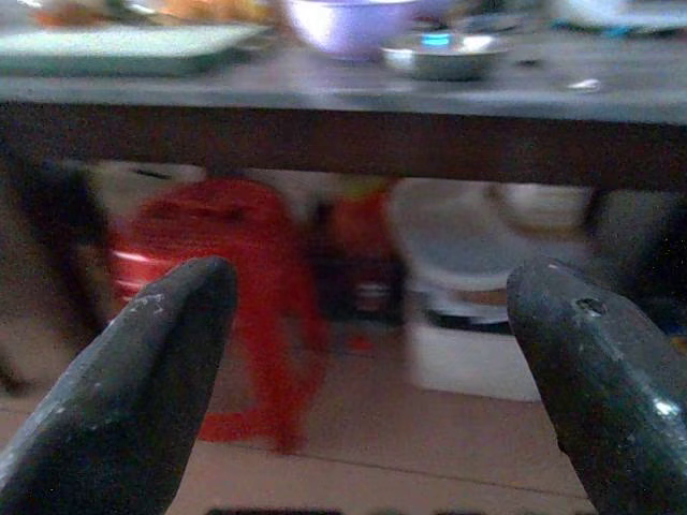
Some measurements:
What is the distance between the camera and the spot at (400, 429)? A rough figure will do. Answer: 898 millimeters
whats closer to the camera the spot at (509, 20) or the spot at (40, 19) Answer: The spot at (40, 19)
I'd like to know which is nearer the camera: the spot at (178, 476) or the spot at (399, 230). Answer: The spot at (178, 476)
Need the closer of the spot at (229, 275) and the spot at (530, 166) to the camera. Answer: The spot at (229, 275)
